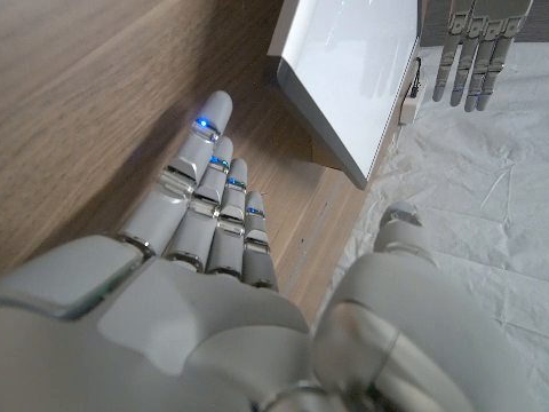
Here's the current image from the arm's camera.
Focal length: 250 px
Straight-line distance, the spot at [174, 211] to the whiteboard seen at [352, 80]: 19 cm.
Straight-line distance, the spot at [132, 137] to the spot at [5, 151]: 5 cm.
Straight-line distance, the spot at [61, 160] to the spot at [109, 29]: 6 cm.
Straight-line distance, the spot at [317, 183] to the spot at [190, 155]: 32 cm.
The camera is separated from the whiteboard seen at [352, 80] by 22 cm.
The camera sees the spot at [132, 137] at a depth of 14 cm.
The distance from the camera to the spot at [5, 151] is 10 cm.
The spot at [109, 29] is at a depth of 12 cm.
